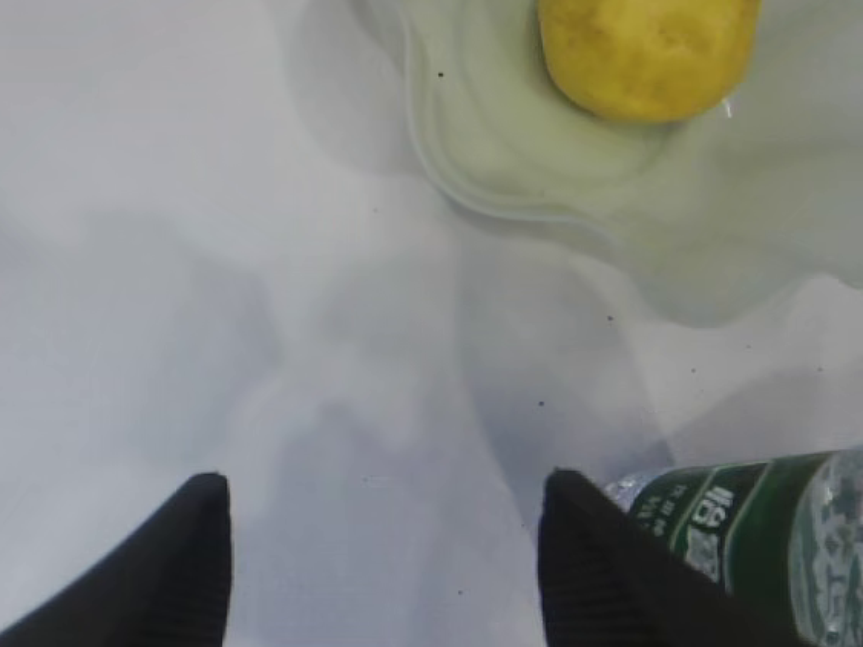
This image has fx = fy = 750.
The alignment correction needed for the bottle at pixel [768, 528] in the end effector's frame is 7.9 cm to the right and 2.1 cm down.
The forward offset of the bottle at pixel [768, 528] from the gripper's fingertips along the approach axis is 3.0 cm.
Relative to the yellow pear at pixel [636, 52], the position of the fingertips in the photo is lower.
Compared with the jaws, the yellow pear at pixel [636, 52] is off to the right.
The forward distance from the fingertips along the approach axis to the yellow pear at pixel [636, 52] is 13.2 cm.
